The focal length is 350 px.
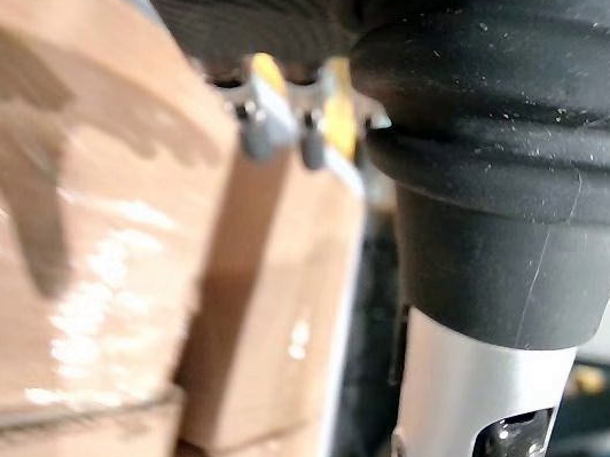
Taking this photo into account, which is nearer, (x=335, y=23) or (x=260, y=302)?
(x=335, y=23)

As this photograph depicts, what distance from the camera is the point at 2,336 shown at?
13.4 centimetres

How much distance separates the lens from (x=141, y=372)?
0.184 m

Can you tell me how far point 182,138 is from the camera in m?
0.193

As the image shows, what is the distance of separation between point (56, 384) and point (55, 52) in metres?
0.136

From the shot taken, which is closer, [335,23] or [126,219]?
[335,23]

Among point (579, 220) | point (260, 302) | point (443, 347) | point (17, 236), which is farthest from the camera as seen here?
point (260, 302)

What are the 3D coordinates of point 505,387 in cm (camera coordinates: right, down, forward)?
(5.3, 4.3, 8.9)

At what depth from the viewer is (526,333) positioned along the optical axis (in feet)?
0.257

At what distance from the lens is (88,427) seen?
16.5 cm

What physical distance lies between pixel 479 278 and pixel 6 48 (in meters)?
0.169

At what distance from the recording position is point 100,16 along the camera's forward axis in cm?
15.3

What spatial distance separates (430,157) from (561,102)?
0.066 ft

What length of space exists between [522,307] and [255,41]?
0.091 m

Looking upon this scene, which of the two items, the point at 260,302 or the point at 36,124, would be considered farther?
the point at 260,302

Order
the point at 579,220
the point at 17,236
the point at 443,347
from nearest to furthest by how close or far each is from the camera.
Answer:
the point at 579,220, the point at 443,347, the point at 17,236

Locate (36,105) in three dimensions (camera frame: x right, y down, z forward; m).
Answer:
(-0.101, -0.046, 0.135)

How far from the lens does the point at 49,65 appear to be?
0.138 meters

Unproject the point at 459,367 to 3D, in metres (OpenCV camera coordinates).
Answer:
(0.042, 0.038, 0.091)

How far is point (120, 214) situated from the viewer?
168 millimetres

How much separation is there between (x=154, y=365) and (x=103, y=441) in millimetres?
39

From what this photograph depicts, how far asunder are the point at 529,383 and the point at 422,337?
29 millimetres

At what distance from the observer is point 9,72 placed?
0.127 meters
